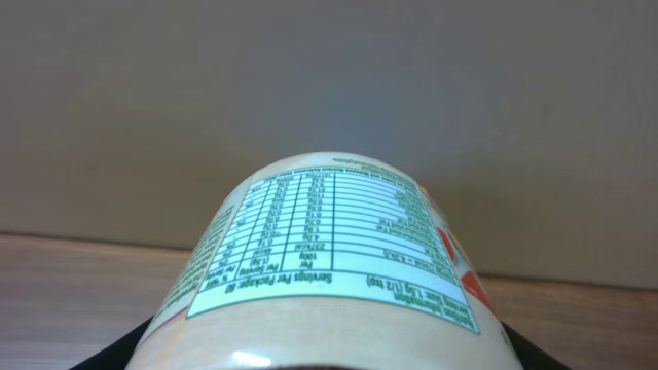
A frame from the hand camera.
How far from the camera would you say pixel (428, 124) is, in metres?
0.215 m.

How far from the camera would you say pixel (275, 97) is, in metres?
0.211 m.

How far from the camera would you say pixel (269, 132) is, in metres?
0.232 m.

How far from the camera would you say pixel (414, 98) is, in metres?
0.202 m.

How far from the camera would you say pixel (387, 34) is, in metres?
0.175 m.

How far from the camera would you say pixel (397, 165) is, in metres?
0.245 m.

